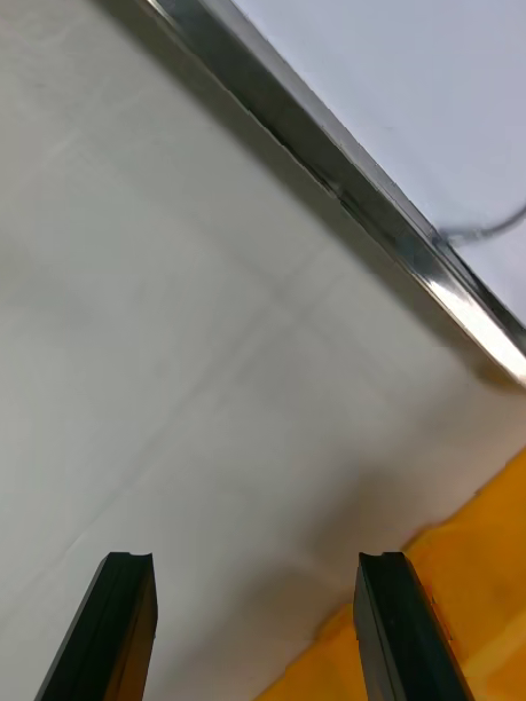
Please report how much more distance separates the camera from pixel (32, 378) than from pixel (130, 135). [millimeters] Digits only. -> 24
What's the distance to pixel (177, 392) from the camera position in millimeters? Digits only. -> 189
How far does the camera sit from pixel (230, 401) in millimeters? Digits only. -> 195
